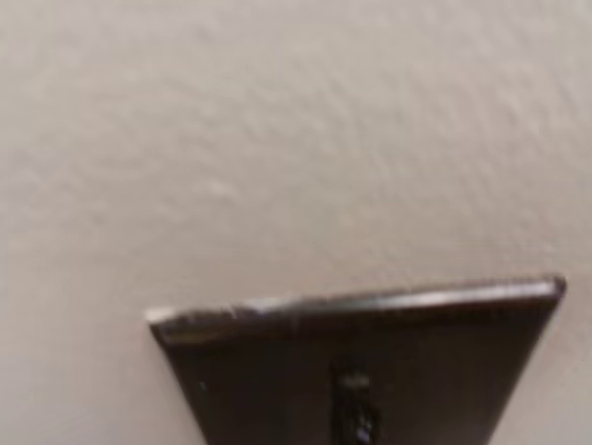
Operator: What's the z-distance of the spot at pixel column 539, row 39 from the camera? No need to be exact.
Robot: About 0.08 metres
Operator: plate visible? Reply YES or NO.
Robot: YES
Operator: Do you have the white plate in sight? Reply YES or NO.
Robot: NO
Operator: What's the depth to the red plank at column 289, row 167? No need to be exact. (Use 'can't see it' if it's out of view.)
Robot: can't see it
